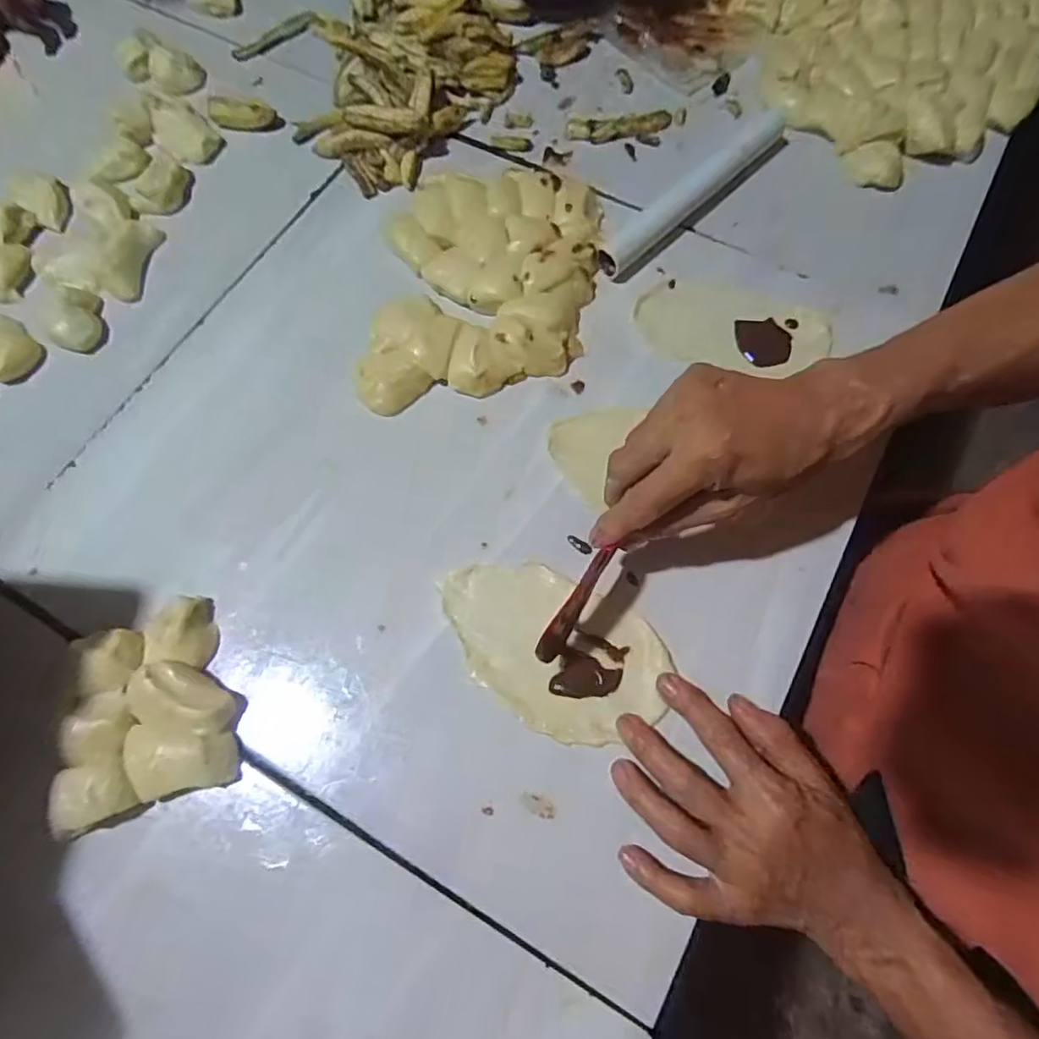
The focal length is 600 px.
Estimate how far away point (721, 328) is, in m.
0.452
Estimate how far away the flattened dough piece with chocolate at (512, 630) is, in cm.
36.9
